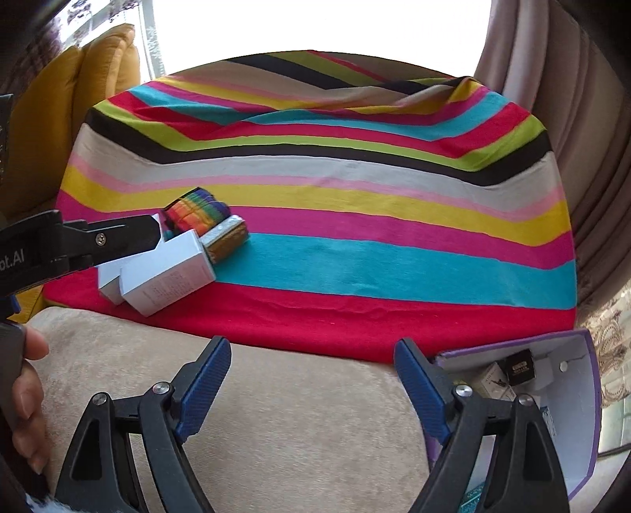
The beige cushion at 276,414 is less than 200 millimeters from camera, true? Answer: yes
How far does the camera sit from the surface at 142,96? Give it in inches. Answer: 13.0 inches
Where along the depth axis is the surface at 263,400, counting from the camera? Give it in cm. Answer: 11.9 centimeters
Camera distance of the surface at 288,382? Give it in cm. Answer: 13.5 centimeters
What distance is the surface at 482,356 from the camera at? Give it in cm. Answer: 18.6 centimeters
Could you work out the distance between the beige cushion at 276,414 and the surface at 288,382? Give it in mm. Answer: 25 millimeters
